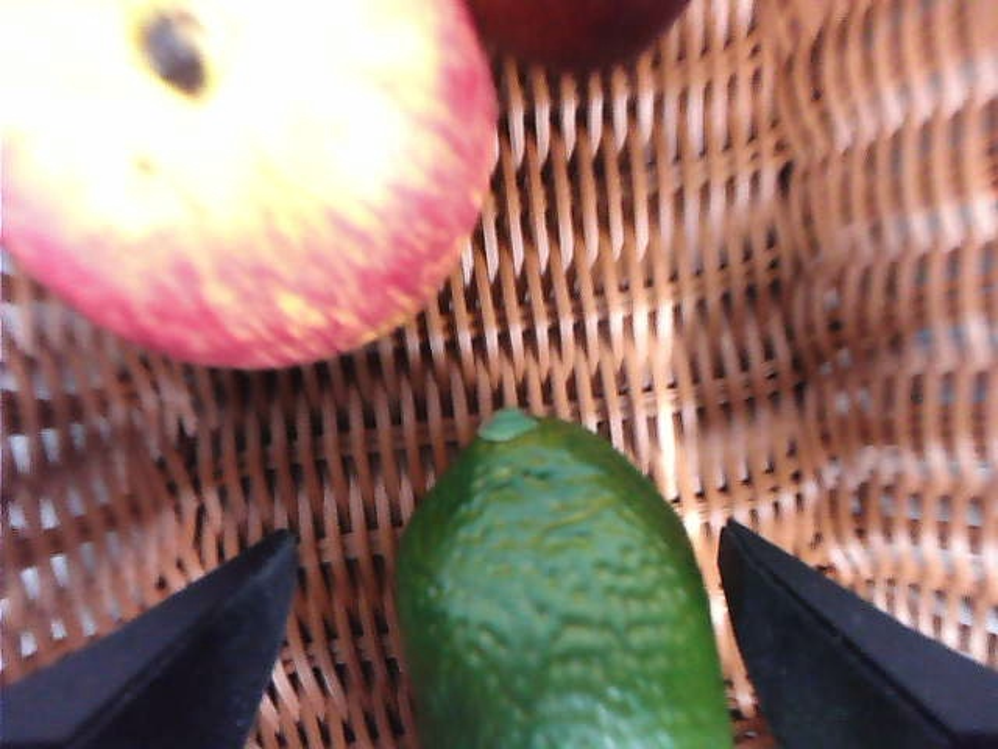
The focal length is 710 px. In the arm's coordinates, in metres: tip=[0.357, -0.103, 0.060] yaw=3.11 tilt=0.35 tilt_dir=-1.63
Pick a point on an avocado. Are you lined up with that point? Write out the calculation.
Avocado: pixel (554, 599)
Spot straight below the gripper: (516, 545)
Error right in the image ≈ 0.005 m
Error up in the image ≈ -0.002 m
Image right, in the arm's axes = (cos(yaw), sin(yaw)) = (cos(3.11), sin(3.11)) = (-1.000, 0.032)
Image up, in the arm's axes = (-sin(yaw), cos(yaw)) = (-0.032, -1.000)
Move = error right · image right + error up · image up = 0.005 · (-1.000, 0.032) + (-0.002) · (-0.032, -1.000) = (-0.005, 0.002) m
Target = tip + move = (0.357, -0.103) + (-0.005, 0.002) = (0.352, -0.101) m
Length of the move = √((-0.005)² + 0.002²) = 0.005 m
Lined up (within 0.02 m)? 0.005 < 0.02, so yes
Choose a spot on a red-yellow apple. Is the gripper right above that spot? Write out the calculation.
Red-yellow apple: pixel (236, 173)
Spot straight below the gripper: (516, 545)
Error right in the image ≈ -0.031 m
Error up in the image ≈ 0.053 m
Image right, in the arm's axes = (cos(yaw), sin(yaw)) = (cos(3.11), sin(3.11)) = (-1.000, 0.032)
Image up, in the arm's axes = (-sin(yaw), cos(yaw)) = (-0.032, -1.000)
Move = error right · image right + error up · image up = -0.031 · (-1.000, 0.032) + 0.053 · (-0.032, -1.000) = (0.029, -0.054) m
Target = tip + move = (0.357, -0.103) + (0.029, -0.054) = (0.386, -0.157) m
Length of the move = √(0.029² + (-0.054)²) = 0.061 m
Lined up (within 0.02 m)? 0.061 ≥ 0.02, so no
